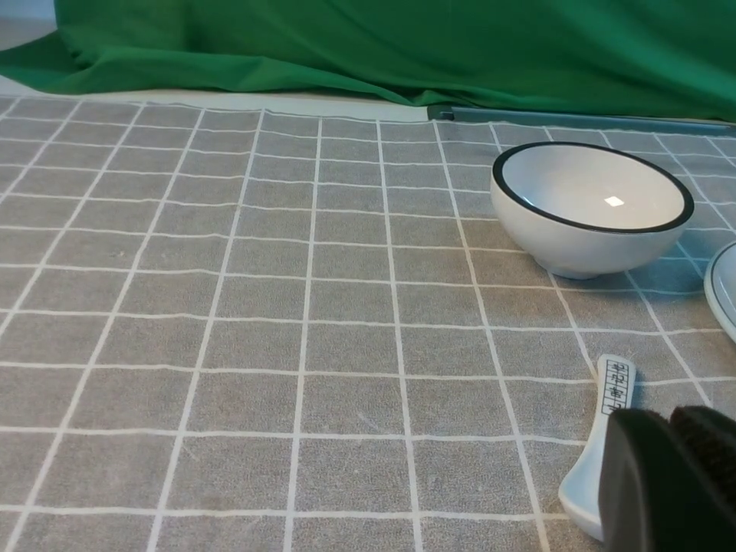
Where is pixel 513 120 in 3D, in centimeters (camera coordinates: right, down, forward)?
(12.6, -13.5, 59.9)

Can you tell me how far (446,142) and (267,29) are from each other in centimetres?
18.4

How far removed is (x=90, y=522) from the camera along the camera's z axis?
0.251 m

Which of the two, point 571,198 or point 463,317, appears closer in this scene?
point 463,317

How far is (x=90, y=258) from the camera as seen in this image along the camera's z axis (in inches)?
15.05

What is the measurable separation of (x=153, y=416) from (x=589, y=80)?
493mm

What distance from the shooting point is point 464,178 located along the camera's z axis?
502 mm

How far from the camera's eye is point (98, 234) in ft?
1.322

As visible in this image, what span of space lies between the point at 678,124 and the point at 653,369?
0.358 m

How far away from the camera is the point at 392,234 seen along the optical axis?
0.429 m

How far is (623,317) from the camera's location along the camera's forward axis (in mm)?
376

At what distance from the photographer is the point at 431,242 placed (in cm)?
42.5

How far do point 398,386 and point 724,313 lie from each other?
6.91 inches

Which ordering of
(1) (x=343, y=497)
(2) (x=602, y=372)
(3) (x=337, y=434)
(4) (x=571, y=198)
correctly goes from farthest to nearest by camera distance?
1. (4) (x=571, y=198)
2. (2) (x=602, y=372)
3. (3) (x=337, y=434)
4. (1) (x=343, y=497)

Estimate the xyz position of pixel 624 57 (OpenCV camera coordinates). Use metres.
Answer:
(0.225, -0.192, 0.604)

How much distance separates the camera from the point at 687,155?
0.566 m

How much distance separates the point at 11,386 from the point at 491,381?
21.1 cm

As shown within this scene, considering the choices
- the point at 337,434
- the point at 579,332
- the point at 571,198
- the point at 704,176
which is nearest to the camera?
the point at 337,434

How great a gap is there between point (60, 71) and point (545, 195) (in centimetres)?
41.3

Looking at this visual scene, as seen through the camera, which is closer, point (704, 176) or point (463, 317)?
point (463, 317)

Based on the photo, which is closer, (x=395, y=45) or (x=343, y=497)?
(x=343, y=497)

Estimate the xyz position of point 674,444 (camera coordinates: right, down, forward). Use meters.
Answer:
(0.044, 0.024, 0.099)

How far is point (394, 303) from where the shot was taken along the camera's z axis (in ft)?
1.217
